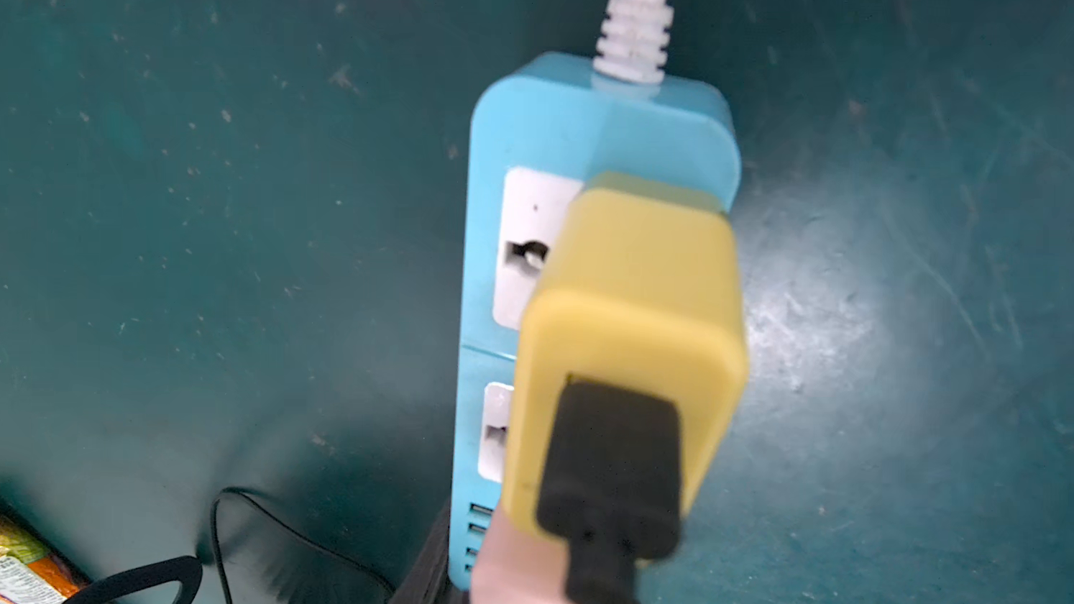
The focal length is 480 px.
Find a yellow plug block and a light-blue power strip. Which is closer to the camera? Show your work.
Yellow plug block: pixel (636, 306), depth ≈ 6.3 cm
Light-blue power strip: pixel (559, 121), depth ≈ 8.5 cm
Compare the depths: 6.3 < 8.5
Closer to the camera: yellow plug block
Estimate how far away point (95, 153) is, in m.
0.16
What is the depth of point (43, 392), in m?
0.25
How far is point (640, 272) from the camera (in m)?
0.07
